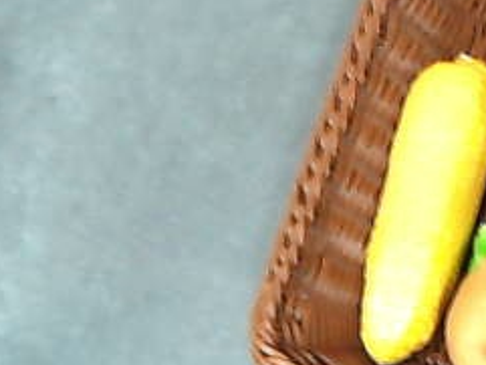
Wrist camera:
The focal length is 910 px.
Q1. the yellow corn cob broader than 0.9 inches
A1. Yep.

Q2. Give me the longest visible dimension of the yellow corn cob. Use inches.
A2. About 5.1 inches.

Q3. How far from the camera would you say the yellow corn cob is, in inches?
A3. About 14.5 inches.

